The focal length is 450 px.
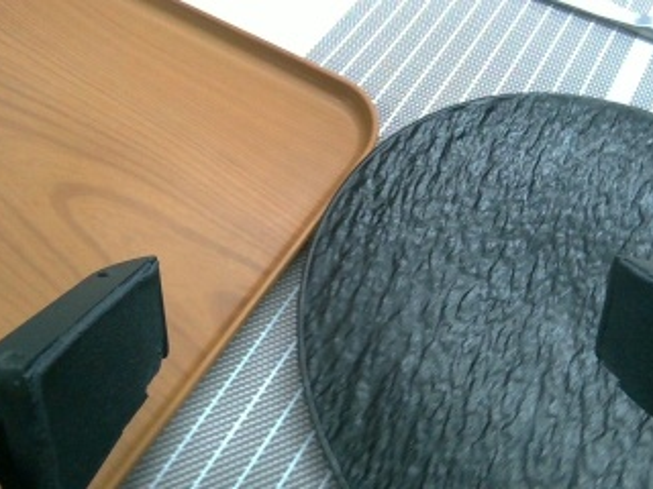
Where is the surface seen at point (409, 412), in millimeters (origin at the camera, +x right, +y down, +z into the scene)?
(29, 58, 153)

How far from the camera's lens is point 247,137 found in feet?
0.726

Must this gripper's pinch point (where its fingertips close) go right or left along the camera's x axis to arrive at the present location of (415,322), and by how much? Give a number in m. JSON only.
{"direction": "right", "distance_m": 0.022}

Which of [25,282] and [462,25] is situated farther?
[462,25]

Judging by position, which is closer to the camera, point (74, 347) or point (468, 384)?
point (74, 347)

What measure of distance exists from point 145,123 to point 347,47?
11.7cm

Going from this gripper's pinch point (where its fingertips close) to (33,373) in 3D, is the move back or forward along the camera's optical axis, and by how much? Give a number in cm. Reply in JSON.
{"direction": "back", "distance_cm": 5.6}

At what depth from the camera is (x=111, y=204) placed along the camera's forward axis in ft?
0.683

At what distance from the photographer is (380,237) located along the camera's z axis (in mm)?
180

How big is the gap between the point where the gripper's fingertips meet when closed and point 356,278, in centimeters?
6.0

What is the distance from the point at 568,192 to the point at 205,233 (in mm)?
160

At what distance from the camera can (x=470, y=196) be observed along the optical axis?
0.617 ft

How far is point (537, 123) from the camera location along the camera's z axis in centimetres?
19.6

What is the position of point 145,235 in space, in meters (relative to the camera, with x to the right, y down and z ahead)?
(-0.081, -0.004, 0.200)

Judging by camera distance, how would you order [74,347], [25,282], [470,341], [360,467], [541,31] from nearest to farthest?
[74,347] < [360,467] < [470,341] < [25,282] < [541,31]

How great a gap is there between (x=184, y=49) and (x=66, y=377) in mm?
231

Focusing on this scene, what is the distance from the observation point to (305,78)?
0.760 ft

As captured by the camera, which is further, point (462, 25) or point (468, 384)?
point (462, 25)

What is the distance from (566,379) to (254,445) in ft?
0.387

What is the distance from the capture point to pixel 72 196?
21.1 centimetres

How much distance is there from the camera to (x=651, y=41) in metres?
0.241

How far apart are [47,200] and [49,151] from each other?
0.095ft

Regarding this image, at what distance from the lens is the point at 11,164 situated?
0.220 meters

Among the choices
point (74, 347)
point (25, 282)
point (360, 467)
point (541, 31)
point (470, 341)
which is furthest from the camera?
point (541, 31)

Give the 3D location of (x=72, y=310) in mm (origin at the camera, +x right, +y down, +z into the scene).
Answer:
(-39, 10, 69)

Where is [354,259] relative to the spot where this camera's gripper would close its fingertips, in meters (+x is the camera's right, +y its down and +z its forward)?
(-0.001, 0.000, 0.063)

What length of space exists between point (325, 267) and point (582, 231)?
0.357ft
